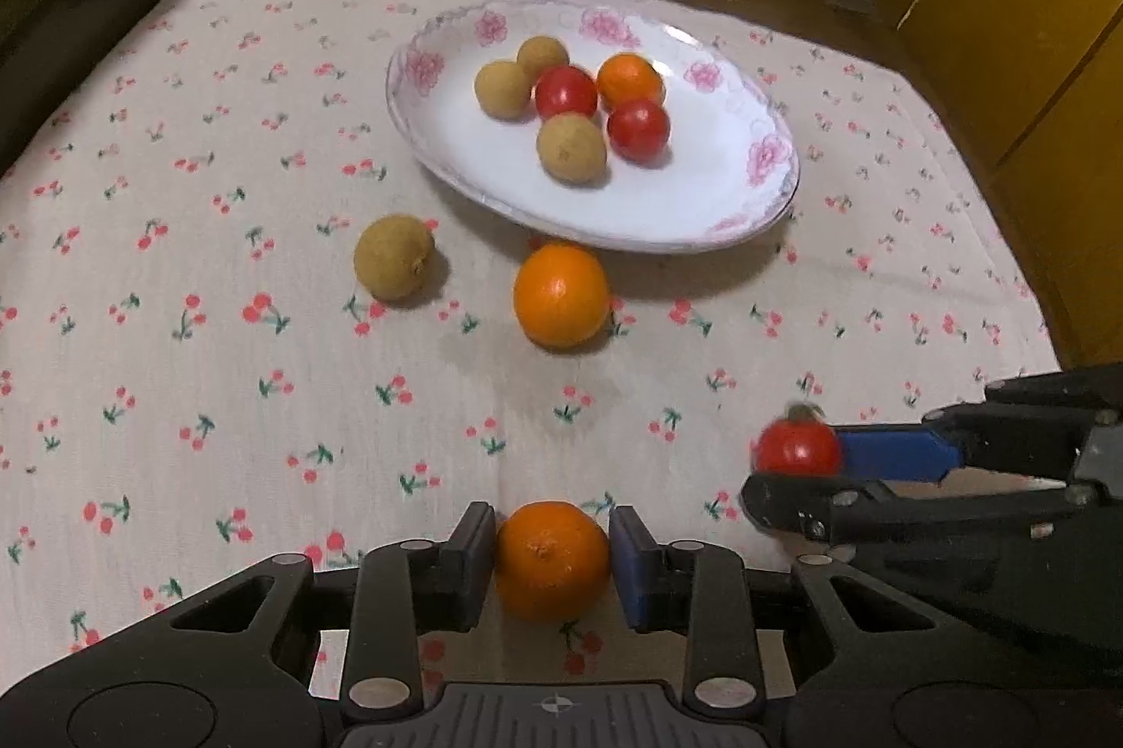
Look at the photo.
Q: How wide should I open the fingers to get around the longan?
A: 2.8 centimetres
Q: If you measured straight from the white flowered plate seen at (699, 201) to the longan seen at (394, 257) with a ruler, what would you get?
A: 14.1 centimetres
